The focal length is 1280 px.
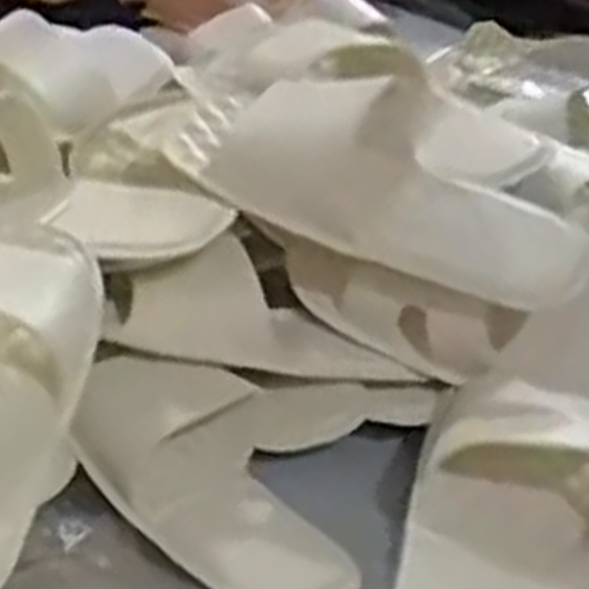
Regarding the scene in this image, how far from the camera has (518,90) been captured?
1142 mm

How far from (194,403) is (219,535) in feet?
0.261

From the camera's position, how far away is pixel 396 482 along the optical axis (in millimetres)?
716

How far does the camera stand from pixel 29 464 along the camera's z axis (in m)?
0.615

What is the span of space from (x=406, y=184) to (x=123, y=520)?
9.84 inches

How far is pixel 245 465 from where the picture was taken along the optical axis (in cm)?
71.8

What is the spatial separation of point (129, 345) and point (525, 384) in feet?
0.710

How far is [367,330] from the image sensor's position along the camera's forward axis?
0.751 metres

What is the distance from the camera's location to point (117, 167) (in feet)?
2.790

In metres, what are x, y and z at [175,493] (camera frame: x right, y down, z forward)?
(-0.064, 0.106, 0.688)

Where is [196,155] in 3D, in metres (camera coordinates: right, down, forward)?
(-0.059, -0.083, 0.759)

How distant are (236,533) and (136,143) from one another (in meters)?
0.316

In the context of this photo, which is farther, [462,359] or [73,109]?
[73,109]

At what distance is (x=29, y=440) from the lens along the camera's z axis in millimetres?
624

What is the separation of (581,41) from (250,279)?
0.607m

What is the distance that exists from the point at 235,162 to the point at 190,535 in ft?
0.701

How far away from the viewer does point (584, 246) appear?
2.395ft

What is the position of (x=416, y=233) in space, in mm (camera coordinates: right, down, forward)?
(68, -34, 715)

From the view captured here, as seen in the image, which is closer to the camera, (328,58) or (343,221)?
(343,221)

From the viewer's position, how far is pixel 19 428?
2.059ft

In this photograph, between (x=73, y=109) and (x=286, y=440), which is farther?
(x=73, y=109)
